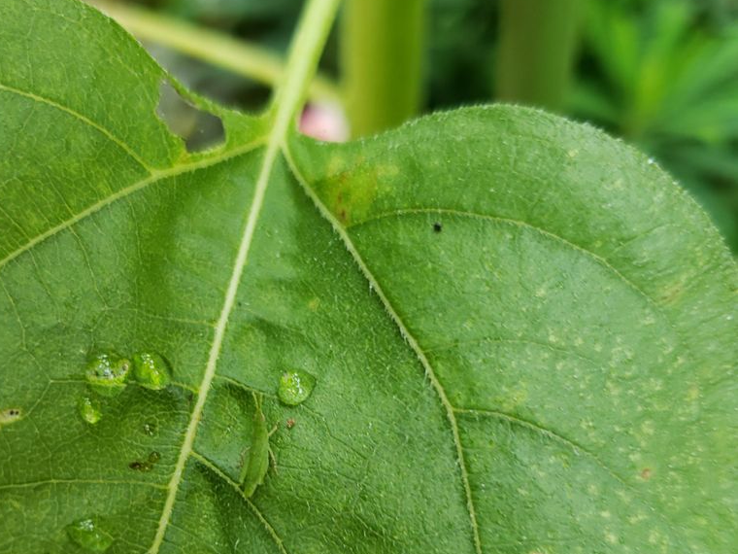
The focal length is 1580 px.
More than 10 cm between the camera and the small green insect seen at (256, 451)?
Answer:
Yep
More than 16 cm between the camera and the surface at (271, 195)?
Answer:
Yep
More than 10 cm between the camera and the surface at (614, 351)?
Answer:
Yep
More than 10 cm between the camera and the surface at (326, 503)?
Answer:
Yep
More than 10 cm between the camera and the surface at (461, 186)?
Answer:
Yep
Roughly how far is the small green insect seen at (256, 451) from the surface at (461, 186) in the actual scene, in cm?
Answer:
5.0 cm
